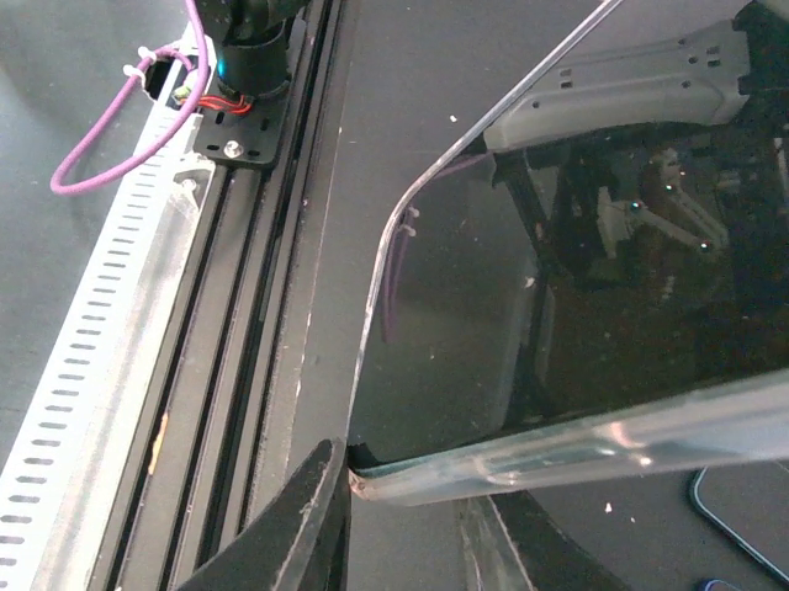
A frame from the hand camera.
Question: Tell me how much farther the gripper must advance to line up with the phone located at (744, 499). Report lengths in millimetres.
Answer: Looks like 175 millimetres.

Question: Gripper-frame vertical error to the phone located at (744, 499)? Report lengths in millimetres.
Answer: It's 205 millimetres down in the gripper's frame.

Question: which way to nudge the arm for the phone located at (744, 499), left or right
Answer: Right for the phone located at (744, 499).

